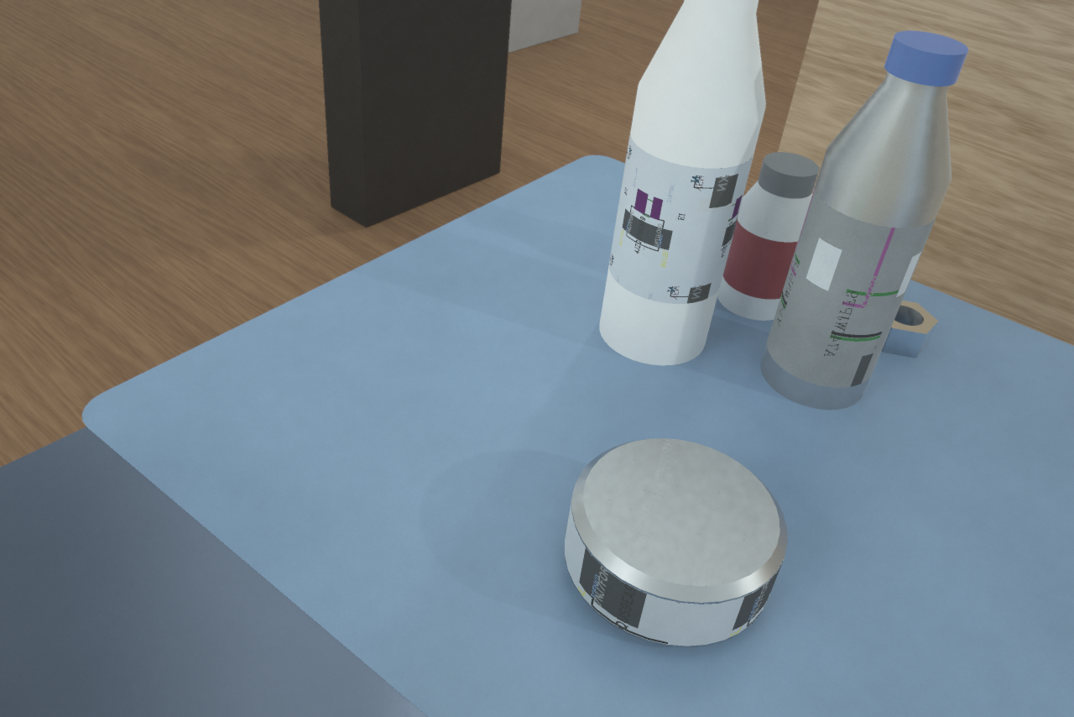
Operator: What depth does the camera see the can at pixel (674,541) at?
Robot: 13.0 inches from the camera.
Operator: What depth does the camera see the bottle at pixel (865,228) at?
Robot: 15.5 inches from the camera.
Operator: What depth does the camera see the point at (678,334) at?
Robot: 18.2 inches from the camera.
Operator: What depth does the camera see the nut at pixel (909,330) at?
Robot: 19.4 inches from the camera.
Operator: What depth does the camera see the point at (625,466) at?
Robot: 14.2 inches from the camera.
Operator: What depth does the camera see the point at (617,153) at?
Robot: 89.8 inches from the camera.
